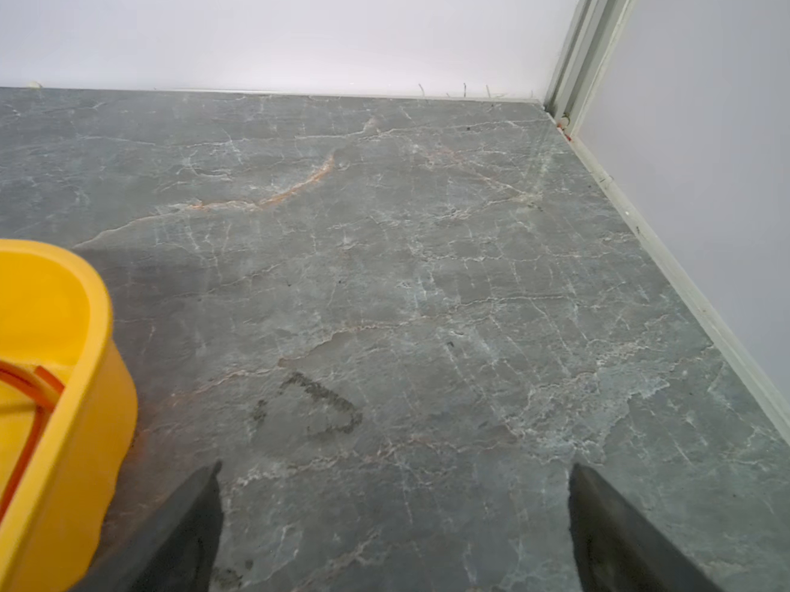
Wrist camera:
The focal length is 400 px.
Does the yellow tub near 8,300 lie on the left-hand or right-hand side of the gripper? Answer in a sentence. To line up with the yellow tub near 8,300, the gripper must shift left.
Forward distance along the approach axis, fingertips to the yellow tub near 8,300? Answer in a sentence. The axial distance from the jaws to the yellow tub near 8,300 is 7.8 centimetres.
